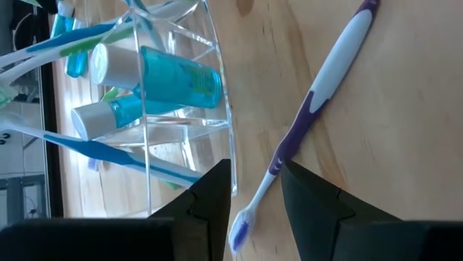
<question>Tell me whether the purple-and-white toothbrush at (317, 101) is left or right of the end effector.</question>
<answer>right</answer>
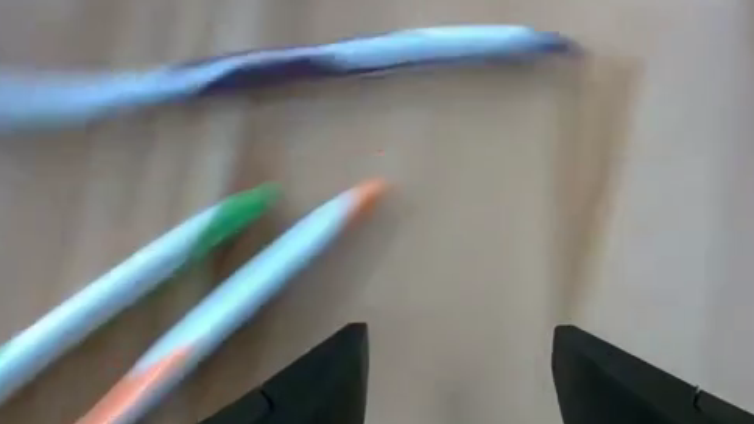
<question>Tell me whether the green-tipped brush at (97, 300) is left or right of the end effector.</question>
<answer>left</answer>
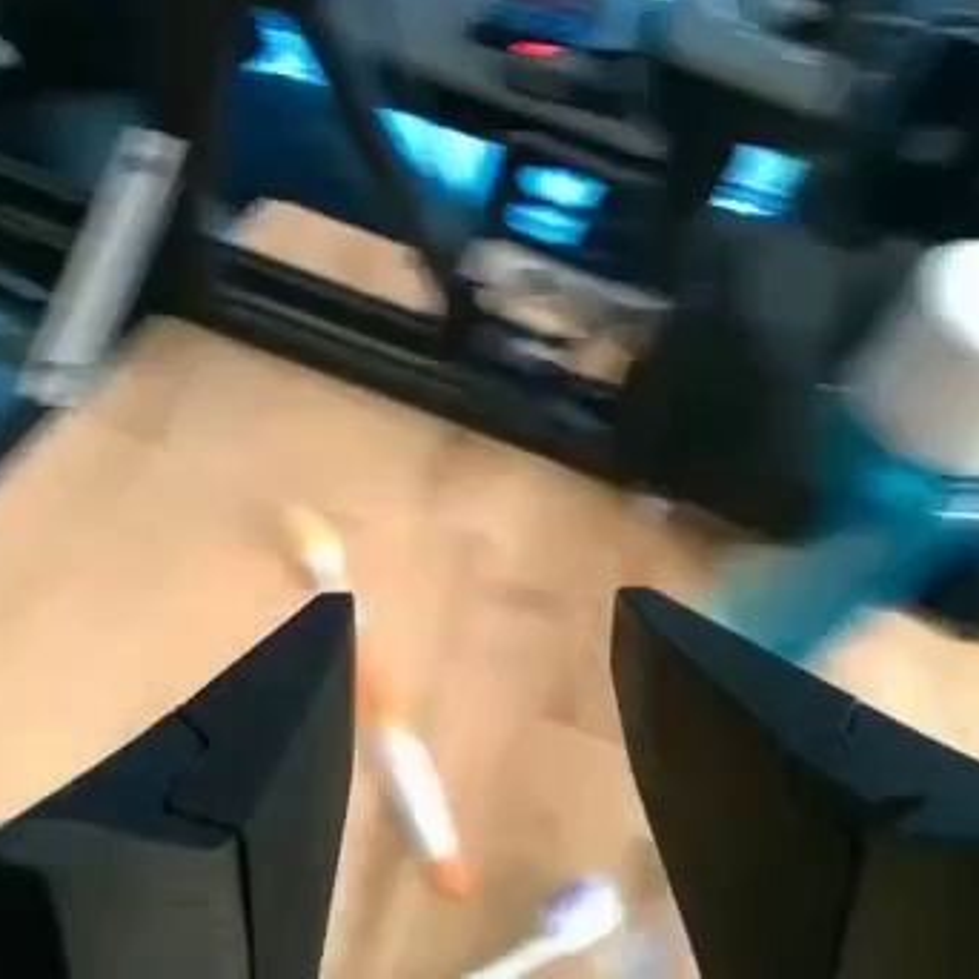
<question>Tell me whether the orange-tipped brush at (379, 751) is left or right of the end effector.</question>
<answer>left</answer>
